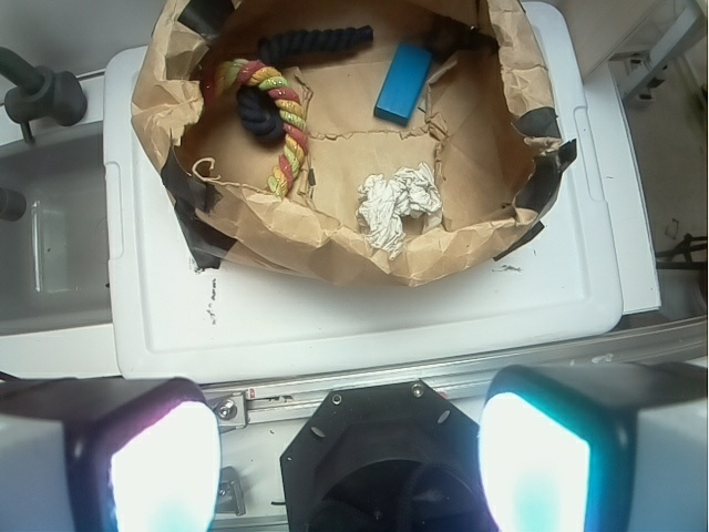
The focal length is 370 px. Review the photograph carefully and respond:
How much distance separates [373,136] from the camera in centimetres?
28.7

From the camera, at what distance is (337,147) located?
11.25 inches

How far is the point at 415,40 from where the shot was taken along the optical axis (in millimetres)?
285

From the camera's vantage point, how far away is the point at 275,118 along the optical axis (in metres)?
0.265

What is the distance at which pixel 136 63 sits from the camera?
0.984ft

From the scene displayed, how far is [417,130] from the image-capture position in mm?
288

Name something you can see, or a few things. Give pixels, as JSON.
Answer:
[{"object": "black base plate", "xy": [376, 459]}]
